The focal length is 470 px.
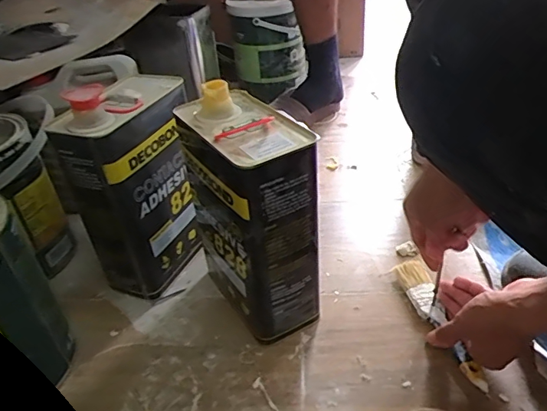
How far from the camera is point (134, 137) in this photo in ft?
1.672

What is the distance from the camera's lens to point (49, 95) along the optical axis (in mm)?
669

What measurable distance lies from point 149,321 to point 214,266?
118 millimetres

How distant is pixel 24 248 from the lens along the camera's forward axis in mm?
463

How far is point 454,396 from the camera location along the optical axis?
0.476 meters

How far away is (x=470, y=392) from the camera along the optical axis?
1.546ft

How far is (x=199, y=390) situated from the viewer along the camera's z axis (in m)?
0.505

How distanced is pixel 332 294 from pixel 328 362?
0.100 m

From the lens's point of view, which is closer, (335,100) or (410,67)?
(410,67)

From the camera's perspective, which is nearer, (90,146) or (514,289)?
(514,289)

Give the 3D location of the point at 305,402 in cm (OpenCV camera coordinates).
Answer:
(3.3, 20.4, 48.5)

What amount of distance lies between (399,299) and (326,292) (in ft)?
0.299

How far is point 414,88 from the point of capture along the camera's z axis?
0.291 metres

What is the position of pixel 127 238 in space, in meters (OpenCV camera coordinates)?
(-0.173, 0.039, 0.553)

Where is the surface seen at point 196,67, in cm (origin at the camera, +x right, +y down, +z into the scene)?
(-15.8, -28.3, 96.1)

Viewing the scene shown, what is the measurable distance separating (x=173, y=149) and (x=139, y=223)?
101mm

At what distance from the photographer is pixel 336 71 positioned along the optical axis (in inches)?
38.68

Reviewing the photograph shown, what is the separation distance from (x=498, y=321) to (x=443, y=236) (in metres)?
0.092

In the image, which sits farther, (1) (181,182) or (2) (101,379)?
(1) (181,182)

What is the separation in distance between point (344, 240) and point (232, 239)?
0.246 metres

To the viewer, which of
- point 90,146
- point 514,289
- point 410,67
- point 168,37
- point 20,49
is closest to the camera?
point 410,67

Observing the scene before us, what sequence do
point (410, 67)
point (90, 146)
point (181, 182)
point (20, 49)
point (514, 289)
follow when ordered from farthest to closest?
1. point (20, 49)
2. point (181, 182)
3. point (90, 146)
4. point (514, 289)
5. point (410, 67)

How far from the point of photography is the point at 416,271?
1.965ft
